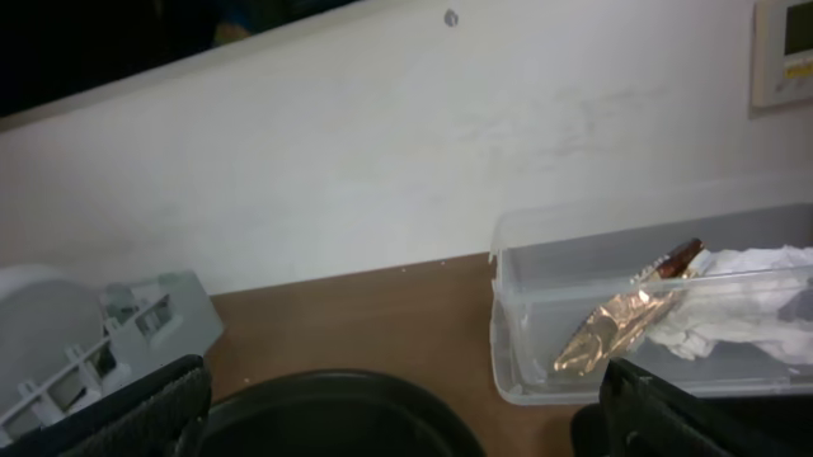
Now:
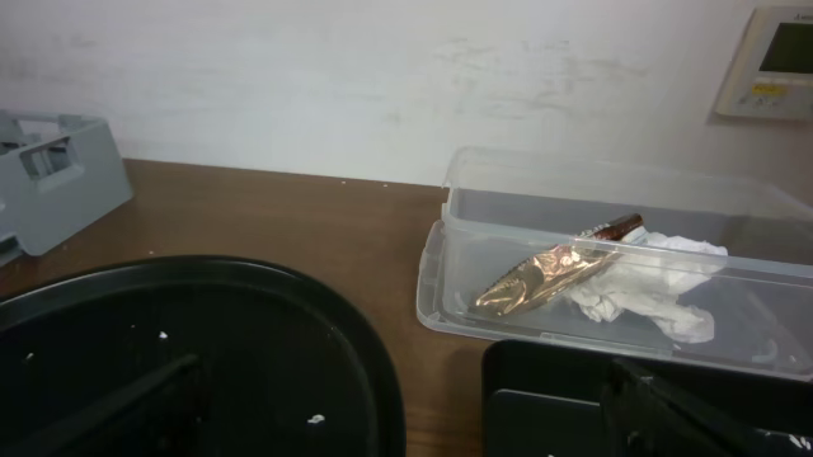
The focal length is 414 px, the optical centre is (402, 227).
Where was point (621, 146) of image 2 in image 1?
[665, 165]
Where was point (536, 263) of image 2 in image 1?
[604, 312]
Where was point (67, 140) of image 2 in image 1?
[167, 297]
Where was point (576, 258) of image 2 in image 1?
[644, 298]
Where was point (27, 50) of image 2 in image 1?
[128, 227]
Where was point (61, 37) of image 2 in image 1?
[151, 210]
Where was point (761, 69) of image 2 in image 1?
[786, 53]
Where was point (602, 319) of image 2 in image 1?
[696, 356]
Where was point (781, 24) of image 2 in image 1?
[790, 8]
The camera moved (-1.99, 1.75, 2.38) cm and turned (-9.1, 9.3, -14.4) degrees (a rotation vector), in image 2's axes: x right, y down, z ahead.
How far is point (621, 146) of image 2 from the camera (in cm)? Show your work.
Match in image 1: (665, 165)
Lens distortion: small
Without the rotation = (665, 165) rotated by (9.1, -9.3, 14.4) degrees = (598, 161)
Disparity in x = 598 − 621 = -23 px
Pixels from centre = 598 − 402 = 196 px
Depth = (focal length × move right − pixels from centre × move ahead) / disparity = (414 × (-1.99) − 196 × 2.38) / (-23) = (-823.86 − 466.48) / (-23) = -1290.34 / (-23) = 56.1 cm
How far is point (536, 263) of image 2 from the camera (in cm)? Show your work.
Match in image 1: (604, 312)
Lens distortion: small
Without the rotation = (604, 312) rotated by (9.1, -9.3, 14.4) degrees = (506, 278)
Disparity in x = 506 − 536 = -30 px
Pixels from centre = 506 − 402 = 104 px
Depth = (focal length × move right − pixels from centre × move ahead) / disparity = (414 × (-1.99) − 104 × 2.38) / (-30) = (-823.86 − 247.52) / (-30) = -1071.38 / (-30) = 35.7 cm
